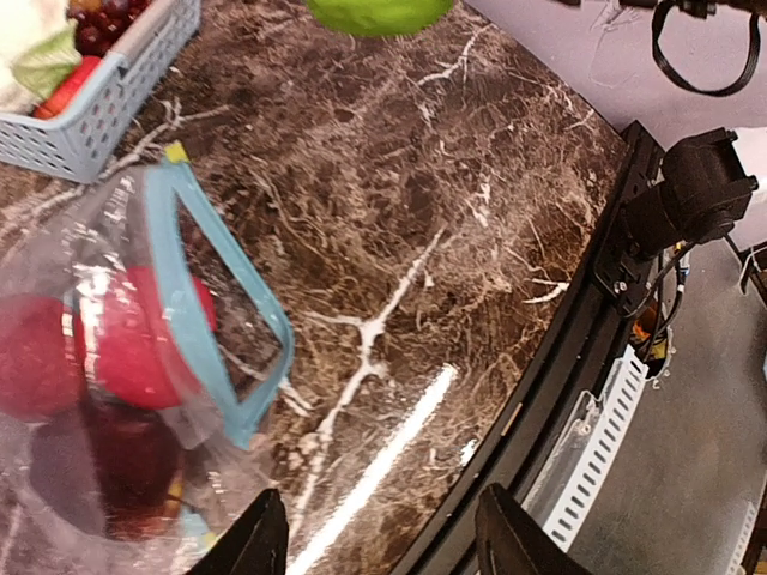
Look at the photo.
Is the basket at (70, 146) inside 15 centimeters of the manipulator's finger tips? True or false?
false
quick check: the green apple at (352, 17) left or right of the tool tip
Pretty sure it's left.
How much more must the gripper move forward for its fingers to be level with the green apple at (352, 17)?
0.11 meters along the approach axis.
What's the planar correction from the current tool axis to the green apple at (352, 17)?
Move 0.01 meters to the left and 0.13 meters up.
